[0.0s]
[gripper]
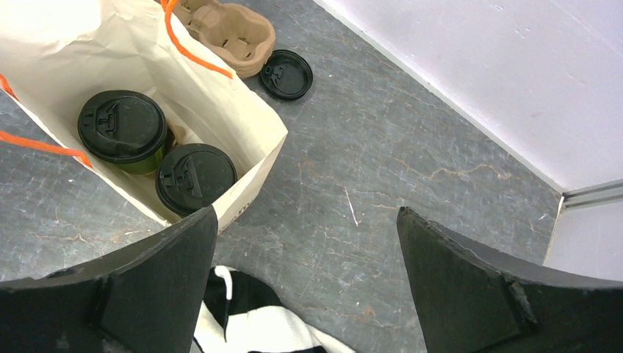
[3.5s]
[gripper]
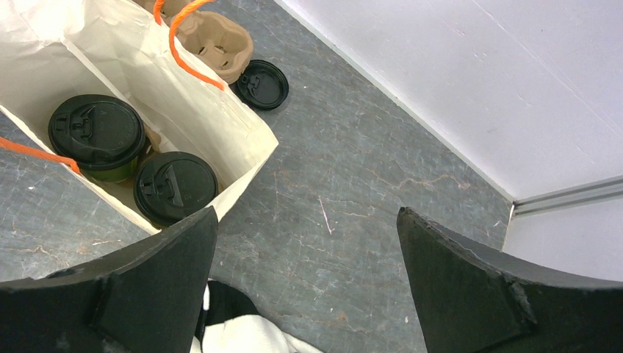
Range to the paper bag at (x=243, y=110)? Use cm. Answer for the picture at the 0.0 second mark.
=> 29.9 cm
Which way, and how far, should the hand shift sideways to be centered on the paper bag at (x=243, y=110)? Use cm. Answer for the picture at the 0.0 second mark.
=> left by 6.1 cm
